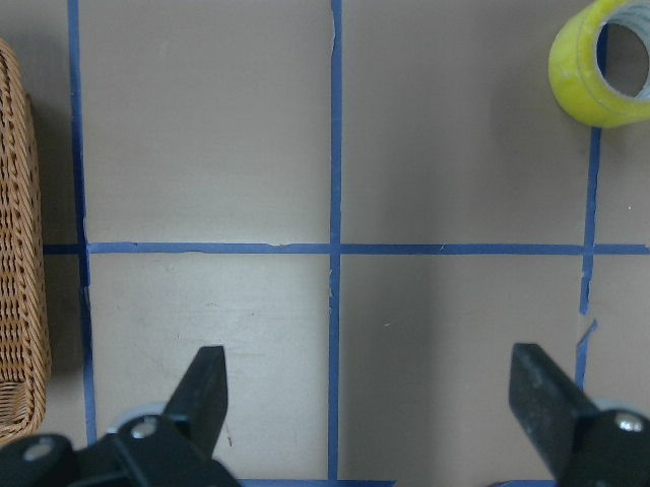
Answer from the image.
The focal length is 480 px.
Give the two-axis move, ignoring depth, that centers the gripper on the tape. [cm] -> 18.8 right / 11.2 up
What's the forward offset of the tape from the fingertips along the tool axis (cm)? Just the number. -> 26.3
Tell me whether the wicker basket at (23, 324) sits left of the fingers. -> Yes
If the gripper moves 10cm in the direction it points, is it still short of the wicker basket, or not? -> Yes
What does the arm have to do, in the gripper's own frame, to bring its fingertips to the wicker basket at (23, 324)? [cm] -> 27.3 left / 7.7 down / 21.6 forward
